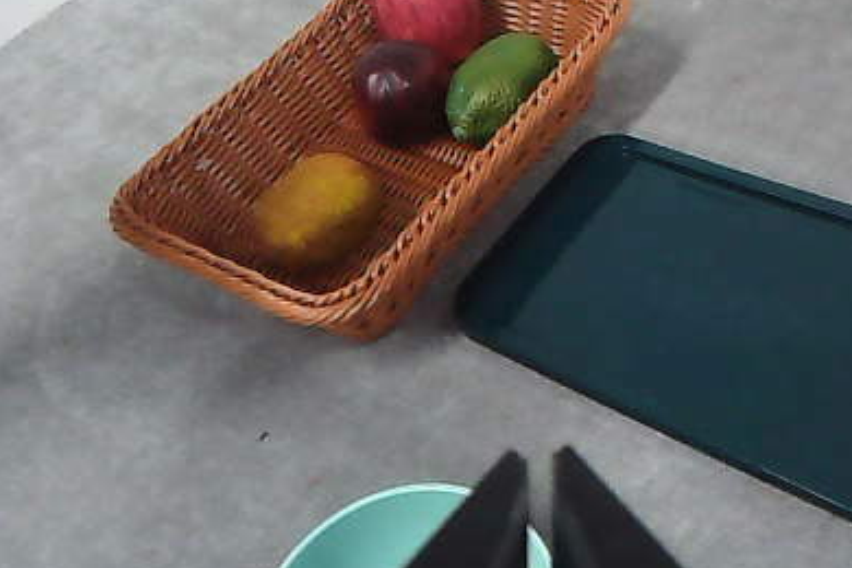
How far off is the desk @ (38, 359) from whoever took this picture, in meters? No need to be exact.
0.56 m
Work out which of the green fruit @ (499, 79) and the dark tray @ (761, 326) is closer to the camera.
the dark tray
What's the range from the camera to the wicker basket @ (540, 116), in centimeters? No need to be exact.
53 cm
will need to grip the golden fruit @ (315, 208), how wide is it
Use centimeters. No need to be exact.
7 cm
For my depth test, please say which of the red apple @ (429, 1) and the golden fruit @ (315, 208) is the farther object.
the red apple
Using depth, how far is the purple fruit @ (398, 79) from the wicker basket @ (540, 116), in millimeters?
96 mm
